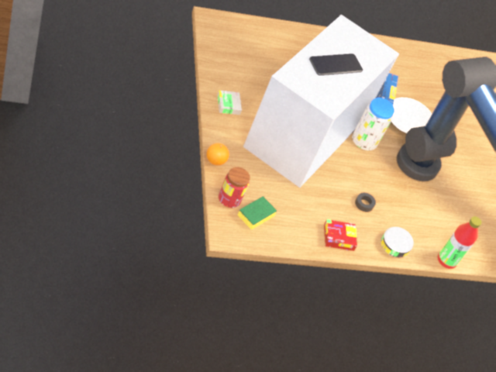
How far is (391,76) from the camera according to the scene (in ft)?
10.270

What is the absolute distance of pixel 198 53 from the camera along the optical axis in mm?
3099

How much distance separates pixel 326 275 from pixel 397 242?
3.723ft

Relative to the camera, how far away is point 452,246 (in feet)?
9.096

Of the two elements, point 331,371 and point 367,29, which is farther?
point 367,29

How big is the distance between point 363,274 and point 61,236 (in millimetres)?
1163

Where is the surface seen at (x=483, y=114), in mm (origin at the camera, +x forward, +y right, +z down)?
(2757, 637, -194)

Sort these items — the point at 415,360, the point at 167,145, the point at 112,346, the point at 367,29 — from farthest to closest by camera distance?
1. the point at 367,29
2. the point at 167,145
3. the point at 415,360
4. the point at 112,346

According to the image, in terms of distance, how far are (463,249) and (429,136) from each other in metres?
0.355

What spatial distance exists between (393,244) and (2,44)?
177.7 centimetres

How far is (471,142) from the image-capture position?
3.179 m

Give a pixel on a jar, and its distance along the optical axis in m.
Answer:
[234,187], 2.690 m

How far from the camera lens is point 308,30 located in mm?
3304

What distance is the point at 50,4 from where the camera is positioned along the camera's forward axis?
442.4 cm

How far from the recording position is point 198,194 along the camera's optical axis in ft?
13.088

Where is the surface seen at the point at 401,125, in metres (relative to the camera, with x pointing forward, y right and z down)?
(3.135, 0.470, -0.185)

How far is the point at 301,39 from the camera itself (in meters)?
3.266

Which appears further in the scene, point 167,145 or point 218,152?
point 167,145
